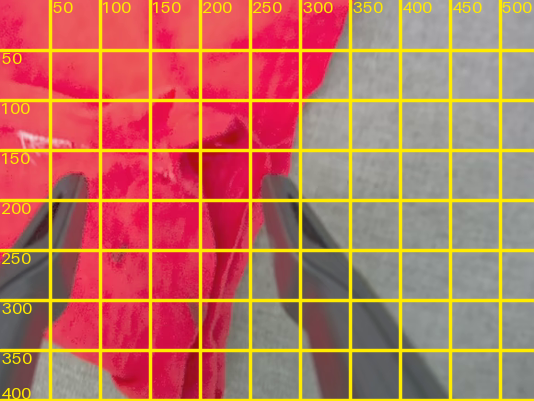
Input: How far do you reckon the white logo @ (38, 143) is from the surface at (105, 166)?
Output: 27 millimetres
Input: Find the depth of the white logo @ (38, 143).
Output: 144 millimetres
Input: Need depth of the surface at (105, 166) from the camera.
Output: 143 millimetres
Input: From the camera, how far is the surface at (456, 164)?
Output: 163 millimetres
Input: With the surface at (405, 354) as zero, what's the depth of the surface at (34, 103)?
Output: 73 millimetres
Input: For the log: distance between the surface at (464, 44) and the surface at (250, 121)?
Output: 78 millimetres
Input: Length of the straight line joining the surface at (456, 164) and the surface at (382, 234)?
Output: 33 millimetres
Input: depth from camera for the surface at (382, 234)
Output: 160 millimetres
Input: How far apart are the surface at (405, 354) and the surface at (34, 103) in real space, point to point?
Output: 136 millimetres
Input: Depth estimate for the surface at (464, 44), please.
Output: 165 millimetres
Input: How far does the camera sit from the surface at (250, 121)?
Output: 151 millimetres
